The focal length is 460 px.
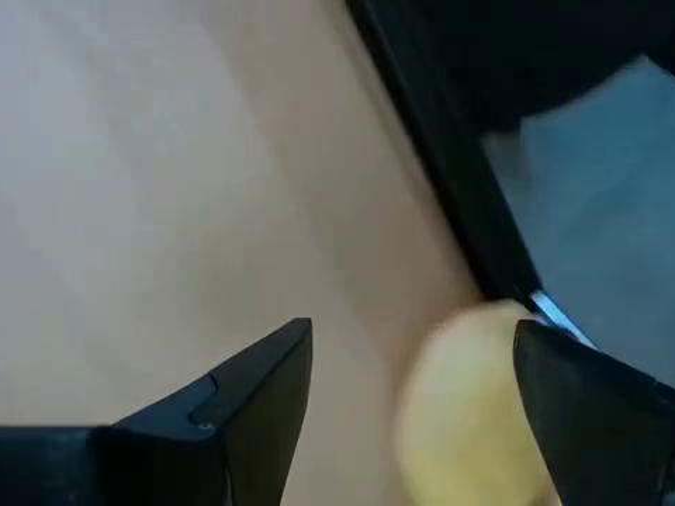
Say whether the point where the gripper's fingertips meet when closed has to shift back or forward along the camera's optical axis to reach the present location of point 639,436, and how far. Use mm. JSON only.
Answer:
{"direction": "back", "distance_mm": 52}

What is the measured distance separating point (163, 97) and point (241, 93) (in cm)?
2.6

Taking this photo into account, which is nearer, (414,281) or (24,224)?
(24,224)

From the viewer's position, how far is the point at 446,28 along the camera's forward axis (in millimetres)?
175

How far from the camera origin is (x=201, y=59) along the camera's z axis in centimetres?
16.0

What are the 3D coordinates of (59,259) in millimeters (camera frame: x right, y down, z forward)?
(-93, 2, 157)

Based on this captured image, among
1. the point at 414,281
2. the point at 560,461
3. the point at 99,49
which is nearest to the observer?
the point at 560,461

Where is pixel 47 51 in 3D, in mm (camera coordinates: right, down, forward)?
(-93, -65, 151)

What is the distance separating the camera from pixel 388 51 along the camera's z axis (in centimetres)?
17.2

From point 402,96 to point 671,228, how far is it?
14.7cm

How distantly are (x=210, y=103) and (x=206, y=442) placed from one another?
134 millimetres

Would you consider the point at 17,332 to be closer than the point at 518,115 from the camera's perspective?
Yes

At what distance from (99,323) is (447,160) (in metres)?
0.142

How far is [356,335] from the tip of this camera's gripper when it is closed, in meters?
0.074

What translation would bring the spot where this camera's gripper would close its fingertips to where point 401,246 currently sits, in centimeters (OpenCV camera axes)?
(1.0, -2.3, 7.3)

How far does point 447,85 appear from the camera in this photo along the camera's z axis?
0.176m

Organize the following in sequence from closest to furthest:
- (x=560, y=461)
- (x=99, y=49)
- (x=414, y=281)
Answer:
(x=560, y=461)
(x=99, y=49)
(x=414, y=281)

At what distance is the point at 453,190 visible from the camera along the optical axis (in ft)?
0.591

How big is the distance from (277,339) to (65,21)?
0.435 ft

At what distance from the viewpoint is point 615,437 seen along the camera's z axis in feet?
0.197

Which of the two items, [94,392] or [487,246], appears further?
[487,246]

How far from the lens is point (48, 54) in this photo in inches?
5.94

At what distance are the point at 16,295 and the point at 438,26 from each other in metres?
0.179

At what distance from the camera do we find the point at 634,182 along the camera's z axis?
0.664ft

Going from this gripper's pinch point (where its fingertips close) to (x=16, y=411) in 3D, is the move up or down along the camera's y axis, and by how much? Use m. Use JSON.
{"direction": "down", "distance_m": 0.034}

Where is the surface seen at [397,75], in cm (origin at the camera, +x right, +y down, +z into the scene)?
(2.3, -6.8, 17.3)

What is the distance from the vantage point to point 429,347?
7.22 inches
